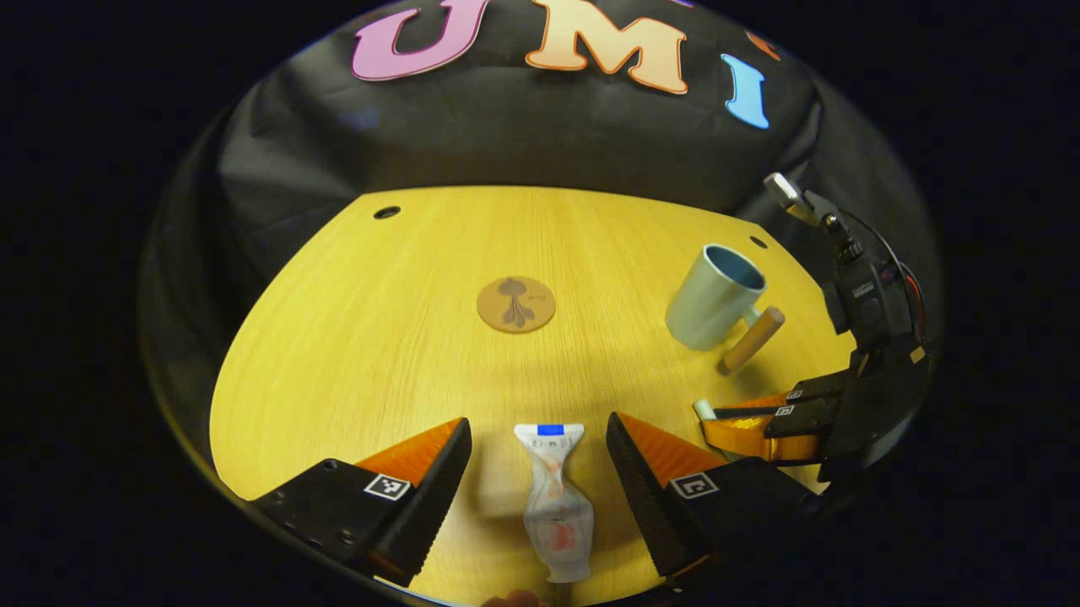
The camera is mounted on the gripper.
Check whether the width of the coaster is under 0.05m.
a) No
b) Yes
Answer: a
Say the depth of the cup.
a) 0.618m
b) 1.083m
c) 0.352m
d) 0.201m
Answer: d
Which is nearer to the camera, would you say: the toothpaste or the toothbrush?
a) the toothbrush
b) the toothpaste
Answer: b
